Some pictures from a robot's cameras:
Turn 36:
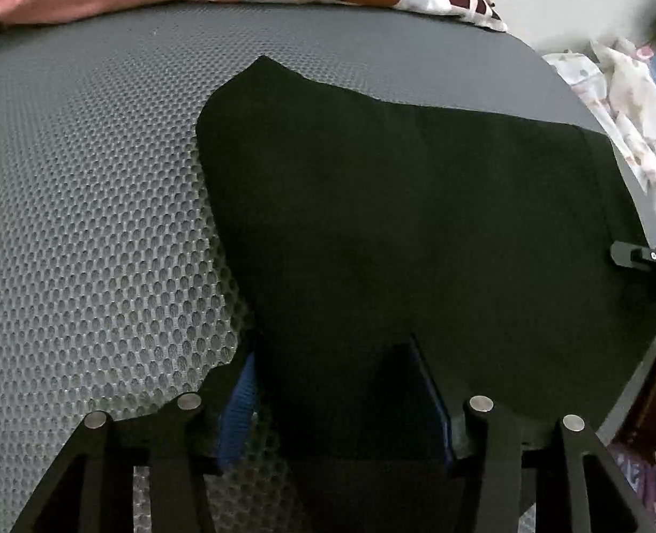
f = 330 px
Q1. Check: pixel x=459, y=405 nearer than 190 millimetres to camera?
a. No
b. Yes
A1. b

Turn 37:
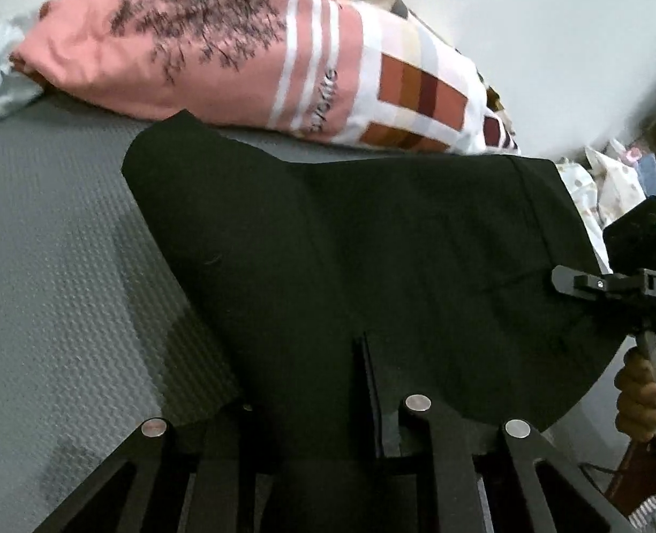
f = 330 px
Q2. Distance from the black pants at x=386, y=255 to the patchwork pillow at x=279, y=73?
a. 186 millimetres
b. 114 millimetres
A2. a

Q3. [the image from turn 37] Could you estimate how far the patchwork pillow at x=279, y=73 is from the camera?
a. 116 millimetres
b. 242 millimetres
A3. b

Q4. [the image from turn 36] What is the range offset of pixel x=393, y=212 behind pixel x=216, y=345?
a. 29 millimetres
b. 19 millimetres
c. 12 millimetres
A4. a

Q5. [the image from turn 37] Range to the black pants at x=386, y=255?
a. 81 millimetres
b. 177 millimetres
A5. b

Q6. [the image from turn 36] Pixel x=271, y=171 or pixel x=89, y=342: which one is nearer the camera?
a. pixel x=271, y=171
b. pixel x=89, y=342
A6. b

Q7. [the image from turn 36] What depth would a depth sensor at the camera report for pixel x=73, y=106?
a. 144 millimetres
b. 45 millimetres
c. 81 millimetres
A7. a

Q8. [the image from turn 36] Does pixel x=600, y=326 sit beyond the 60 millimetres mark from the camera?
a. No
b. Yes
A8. b

